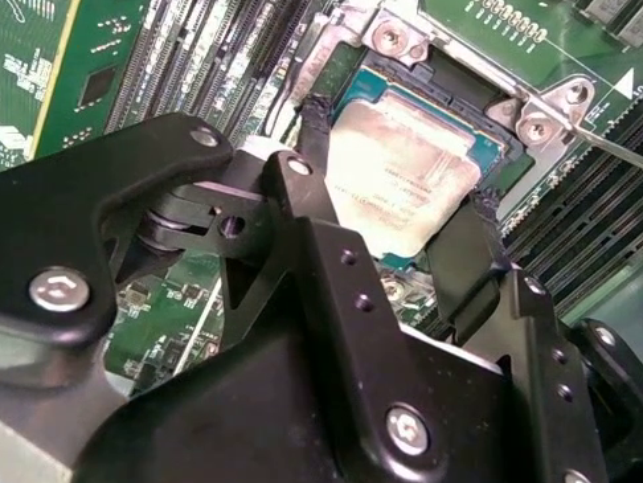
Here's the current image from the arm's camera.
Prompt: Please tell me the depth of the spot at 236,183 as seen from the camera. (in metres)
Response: About 0.106 metres.

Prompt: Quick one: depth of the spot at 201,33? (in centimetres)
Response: Looks like 13.1 centimetres.

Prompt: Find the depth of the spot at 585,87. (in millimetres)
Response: 133 millimetres.

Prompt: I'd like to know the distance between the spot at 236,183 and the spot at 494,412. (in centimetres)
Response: Roughly 6.3 centimetres in a straight line.

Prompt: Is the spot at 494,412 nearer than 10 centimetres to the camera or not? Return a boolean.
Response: true

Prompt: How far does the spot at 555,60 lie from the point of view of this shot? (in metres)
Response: About 0.129 metres from the camera.

